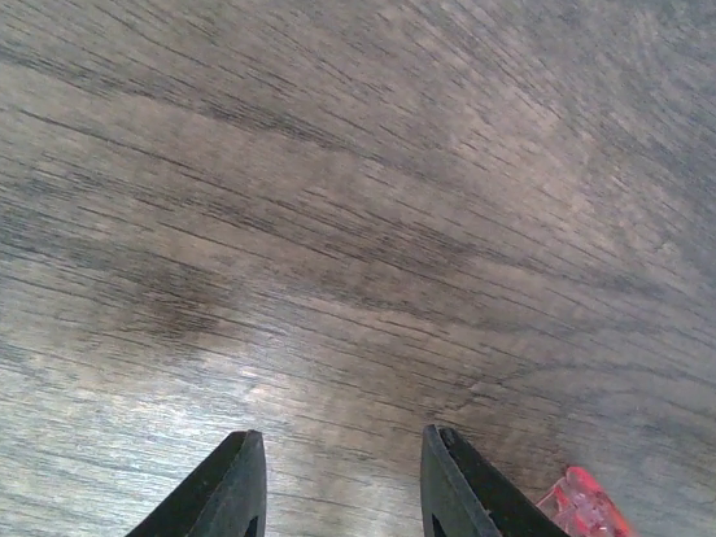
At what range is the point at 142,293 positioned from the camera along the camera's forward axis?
0.107 meters

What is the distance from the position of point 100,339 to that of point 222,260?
0.031 meters

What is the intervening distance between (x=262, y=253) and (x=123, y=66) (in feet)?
0.153

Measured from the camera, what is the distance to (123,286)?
10.6 cm

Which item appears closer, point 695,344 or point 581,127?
point 581,127

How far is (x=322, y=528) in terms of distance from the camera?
0.447 feet

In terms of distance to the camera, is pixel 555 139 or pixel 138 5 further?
pixel 555 139

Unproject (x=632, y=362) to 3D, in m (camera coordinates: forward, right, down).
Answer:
(0.161, 0.086, 0.030)

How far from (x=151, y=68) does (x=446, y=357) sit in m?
0.098

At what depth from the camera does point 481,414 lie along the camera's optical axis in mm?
145

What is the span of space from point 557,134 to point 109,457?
0.442 feet

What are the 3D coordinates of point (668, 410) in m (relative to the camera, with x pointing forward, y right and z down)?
(0.172, 0.104, 0.048)

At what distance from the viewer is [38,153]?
0.095 metres

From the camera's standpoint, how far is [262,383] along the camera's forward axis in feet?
0.396

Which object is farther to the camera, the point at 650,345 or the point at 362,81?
the point at 650,345

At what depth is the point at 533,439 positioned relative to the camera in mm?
154

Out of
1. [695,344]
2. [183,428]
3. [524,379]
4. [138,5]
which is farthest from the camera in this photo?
[695,344]

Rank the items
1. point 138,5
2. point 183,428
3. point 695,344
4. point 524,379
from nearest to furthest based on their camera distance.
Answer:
1. point 138,5
2. point 183,428
3. point 524,379
4. point 695,344

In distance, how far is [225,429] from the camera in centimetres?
12.0

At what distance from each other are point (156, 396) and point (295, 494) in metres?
0.046

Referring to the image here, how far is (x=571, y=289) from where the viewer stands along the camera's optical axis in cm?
14.6

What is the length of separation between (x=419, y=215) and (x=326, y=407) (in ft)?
0.175

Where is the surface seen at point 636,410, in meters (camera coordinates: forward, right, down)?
(0.166, 0.090, 0.046)
